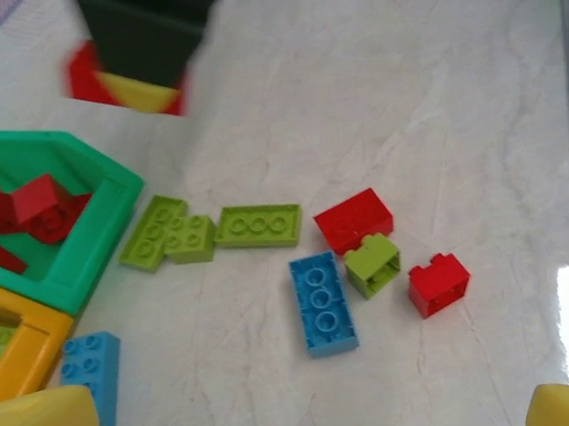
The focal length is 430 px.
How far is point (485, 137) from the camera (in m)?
0.342
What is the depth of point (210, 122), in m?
0.415
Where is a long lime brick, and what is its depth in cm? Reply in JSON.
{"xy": [246, 227], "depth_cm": 33.0}
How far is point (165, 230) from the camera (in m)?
0.345
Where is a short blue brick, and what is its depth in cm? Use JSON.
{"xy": [89, 357], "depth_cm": 29.2}
